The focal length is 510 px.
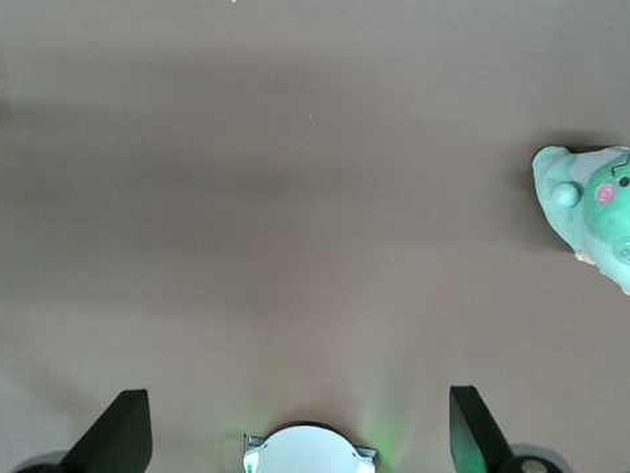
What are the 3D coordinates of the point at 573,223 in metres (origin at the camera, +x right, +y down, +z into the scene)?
(0.241, -0.012, 0.464)

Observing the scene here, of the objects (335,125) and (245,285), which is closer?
(335,125)

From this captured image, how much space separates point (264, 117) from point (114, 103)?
16.4cm

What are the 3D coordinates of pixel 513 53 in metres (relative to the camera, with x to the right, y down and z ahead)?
(0.197, -0.182, 0.489)

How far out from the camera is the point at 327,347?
66.3 cm

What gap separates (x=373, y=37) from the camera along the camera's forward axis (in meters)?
0.496

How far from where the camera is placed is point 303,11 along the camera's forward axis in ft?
1.613

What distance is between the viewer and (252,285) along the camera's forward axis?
0.634 metres

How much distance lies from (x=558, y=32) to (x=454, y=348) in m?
0.385

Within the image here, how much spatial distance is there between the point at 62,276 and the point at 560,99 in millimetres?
618

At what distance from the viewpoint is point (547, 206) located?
0.490m

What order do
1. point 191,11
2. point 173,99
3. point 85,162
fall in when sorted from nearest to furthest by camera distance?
point 191,11 < point 173,99 < point 85,162

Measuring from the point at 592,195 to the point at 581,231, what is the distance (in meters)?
0.044

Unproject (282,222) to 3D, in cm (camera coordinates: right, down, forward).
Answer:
(-3.7, -1.7, 59.2)

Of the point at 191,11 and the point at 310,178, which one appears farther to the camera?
the point at 310,178

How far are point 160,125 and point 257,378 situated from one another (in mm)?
353

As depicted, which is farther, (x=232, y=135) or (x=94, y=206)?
(x=94, y=206)

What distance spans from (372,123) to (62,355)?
1.714 feet

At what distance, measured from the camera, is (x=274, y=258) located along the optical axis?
24.18 inches

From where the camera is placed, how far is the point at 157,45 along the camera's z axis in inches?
20.46

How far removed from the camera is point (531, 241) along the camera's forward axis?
0.573m

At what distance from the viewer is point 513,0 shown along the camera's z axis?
0.468 meters

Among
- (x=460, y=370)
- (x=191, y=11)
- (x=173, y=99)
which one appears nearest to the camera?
(x=191, y=11)
